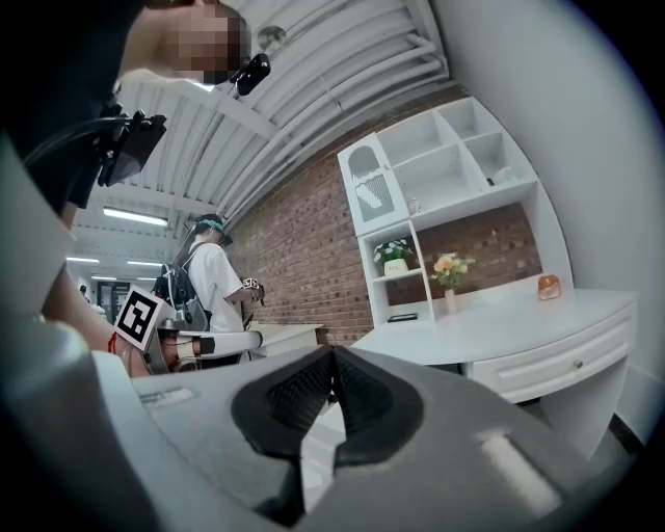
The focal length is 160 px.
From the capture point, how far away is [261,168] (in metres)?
1.650

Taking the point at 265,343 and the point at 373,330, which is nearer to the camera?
the point at 373,330

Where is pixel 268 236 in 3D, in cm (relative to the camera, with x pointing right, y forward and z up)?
(-82.2, 188.8, 38.1)

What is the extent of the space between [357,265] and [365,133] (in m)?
1.274

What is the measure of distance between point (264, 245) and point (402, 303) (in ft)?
5.666

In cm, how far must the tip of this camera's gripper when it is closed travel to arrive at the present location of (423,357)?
40.6

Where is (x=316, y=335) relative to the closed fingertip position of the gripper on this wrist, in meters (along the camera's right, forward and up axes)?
(-0.148, 1.252, -0.574)

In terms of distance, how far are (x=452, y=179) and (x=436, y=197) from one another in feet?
0.545

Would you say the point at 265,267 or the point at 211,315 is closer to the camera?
the point at 211,315

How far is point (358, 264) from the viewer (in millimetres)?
1185

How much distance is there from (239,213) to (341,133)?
204.4cm

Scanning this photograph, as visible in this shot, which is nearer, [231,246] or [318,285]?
[318,285]

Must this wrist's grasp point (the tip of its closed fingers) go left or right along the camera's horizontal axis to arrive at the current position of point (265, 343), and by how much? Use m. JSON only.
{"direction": "left", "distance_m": 0.404}

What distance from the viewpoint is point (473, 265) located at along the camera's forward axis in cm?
74.8

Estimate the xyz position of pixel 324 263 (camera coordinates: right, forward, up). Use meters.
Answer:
(-0.077, 1.366, 0.026)

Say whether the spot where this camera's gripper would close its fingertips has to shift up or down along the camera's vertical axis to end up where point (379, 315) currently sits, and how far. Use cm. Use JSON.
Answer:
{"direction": "down", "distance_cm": 20.3}

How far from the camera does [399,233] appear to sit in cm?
80.6

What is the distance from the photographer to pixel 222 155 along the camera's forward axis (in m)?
1.558

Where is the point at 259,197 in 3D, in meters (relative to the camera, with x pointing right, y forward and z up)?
(-1.124, 2.141, 1.039)

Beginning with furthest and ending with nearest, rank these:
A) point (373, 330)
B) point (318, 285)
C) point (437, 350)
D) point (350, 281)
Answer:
1. point (318, 285)
2. point (350, 281)
3. point (373, 330)
4. point (437, 350)

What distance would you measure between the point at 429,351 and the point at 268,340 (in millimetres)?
897

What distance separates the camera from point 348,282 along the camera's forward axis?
1224 mm

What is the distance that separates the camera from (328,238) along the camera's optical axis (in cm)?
135.7

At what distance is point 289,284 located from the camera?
1.602 metres

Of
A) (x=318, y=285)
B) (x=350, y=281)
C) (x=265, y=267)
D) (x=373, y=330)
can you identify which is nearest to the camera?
(x=373, y=330)

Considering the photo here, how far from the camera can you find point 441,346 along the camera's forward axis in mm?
384

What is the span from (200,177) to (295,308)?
2.404 metres
